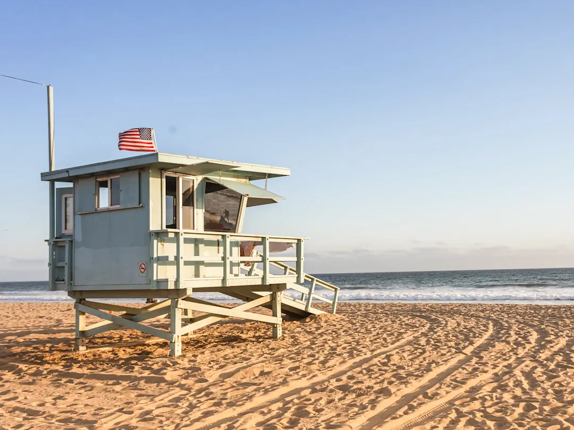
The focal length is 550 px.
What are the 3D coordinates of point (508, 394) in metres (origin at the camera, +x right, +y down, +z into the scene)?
(2.95, 2.38, 7.36)

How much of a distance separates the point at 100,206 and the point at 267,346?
14.3 feet

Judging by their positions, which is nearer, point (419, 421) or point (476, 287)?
point (419, 421)

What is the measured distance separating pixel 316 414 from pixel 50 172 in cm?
758

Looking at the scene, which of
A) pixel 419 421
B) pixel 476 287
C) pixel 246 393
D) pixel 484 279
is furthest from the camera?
pixel 484 279

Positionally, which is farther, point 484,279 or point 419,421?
point 484,279

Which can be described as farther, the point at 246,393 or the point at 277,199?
the point at 277,199

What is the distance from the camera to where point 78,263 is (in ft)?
35.6

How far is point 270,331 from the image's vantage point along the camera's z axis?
1377cm

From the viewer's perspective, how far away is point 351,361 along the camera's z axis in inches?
378

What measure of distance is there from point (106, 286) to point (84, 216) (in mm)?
1484

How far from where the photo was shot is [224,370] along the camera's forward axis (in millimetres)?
8992

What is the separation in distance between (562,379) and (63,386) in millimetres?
7472

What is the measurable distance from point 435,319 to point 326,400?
9955 mm

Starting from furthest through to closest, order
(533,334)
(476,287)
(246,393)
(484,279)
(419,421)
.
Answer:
(484,279)
(476,287)
(533,334)
(246,393)
(419,421)

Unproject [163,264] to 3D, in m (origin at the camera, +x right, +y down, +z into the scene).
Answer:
(-2.21, 0.89, 9.95)

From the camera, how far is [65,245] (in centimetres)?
1121

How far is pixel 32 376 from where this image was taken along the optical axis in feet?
30.2

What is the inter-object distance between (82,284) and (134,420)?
5002mm

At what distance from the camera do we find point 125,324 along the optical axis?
10797 mm

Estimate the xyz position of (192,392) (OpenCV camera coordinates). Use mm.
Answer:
(-1312, 2459, 7656)

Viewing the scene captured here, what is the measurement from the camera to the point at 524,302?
29359 millimetres

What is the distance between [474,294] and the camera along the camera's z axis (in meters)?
39.9
